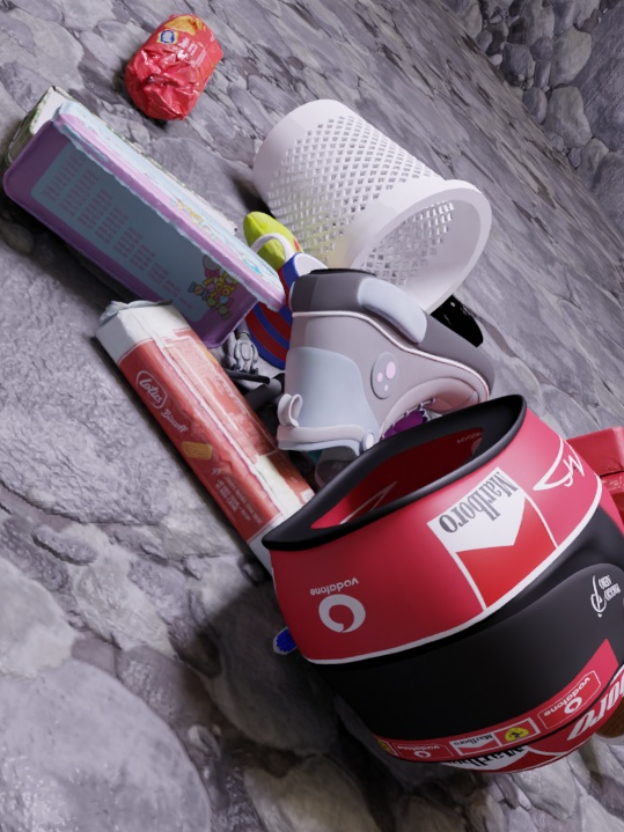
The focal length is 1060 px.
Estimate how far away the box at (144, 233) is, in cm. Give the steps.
Edges: (30, 113), (280, 306)
True size: about 23.5 cm
Size in the image = sqrt((280 - 30)^2 + (306 - 113)^2) = 316 px
Depth = focal length * true size / size in the image = 1060 * 23.5 / 316 = 78.8 cm
